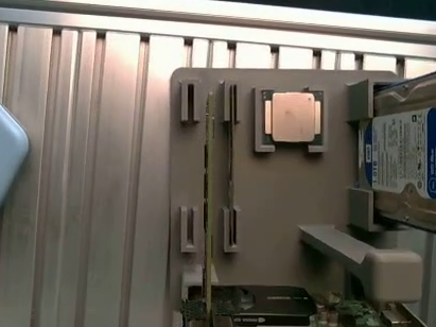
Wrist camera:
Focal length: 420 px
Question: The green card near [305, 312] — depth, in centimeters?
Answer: 31.3 centimeters

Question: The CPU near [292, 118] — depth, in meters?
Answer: 0.366 meters

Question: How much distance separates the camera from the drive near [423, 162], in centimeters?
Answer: 28.6 centimeters

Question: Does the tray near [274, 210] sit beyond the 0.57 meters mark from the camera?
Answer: No

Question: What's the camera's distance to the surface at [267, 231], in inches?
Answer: 14.9 inches

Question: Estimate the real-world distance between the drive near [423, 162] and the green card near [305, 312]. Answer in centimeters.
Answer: 13.4 centimeters

